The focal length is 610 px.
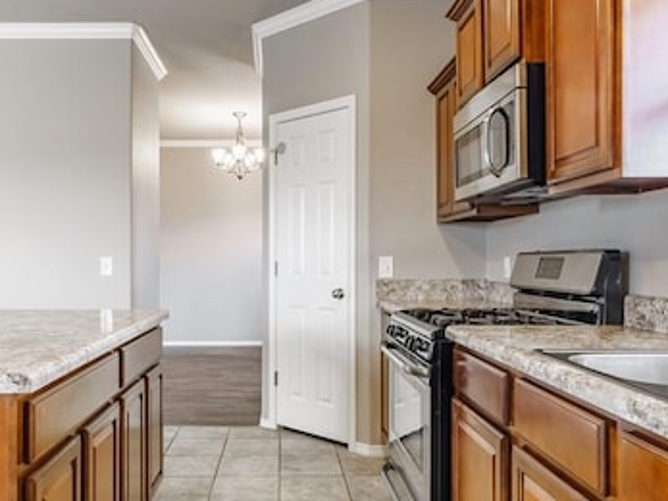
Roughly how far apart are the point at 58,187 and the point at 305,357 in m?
2.06

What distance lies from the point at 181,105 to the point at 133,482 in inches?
182

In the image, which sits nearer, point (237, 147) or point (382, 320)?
point (382, 320)

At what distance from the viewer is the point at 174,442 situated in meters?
3.64

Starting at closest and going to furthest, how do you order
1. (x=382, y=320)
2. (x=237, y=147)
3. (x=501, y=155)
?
(x=501, y=155)
(x=382, y=320)
(x=237, y=147)

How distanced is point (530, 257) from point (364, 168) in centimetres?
119

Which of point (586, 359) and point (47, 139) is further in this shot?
point (47, 139)

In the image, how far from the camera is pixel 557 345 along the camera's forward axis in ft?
5.35

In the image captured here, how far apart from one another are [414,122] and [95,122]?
84.9 inches

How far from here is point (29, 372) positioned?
1.15 m

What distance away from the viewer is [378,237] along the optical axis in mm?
3608

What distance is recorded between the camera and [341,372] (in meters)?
3.66

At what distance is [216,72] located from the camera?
5.11 m

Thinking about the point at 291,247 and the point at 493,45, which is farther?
the point at 291,247

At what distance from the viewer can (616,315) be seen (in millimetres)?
2191

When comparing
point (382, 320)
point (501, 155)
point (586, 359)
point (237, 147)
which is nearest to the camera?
point (586, 359)

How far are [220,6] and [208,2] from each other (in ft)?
0.29

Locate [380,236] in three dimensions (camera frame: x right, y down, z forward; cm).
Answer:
(26, -8, 361)

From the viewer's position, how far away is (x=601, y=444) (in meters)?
1.18

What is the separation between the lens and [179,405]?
4569 mm

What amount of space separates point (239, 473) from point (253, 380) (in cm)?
240

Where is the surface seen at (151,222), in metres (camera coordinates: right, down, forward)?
(-1.50, -0.23, 4.86)

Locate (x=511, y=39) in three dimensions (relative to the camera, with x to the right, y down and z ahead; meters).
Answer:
(0.60, -0.72, 2.17)
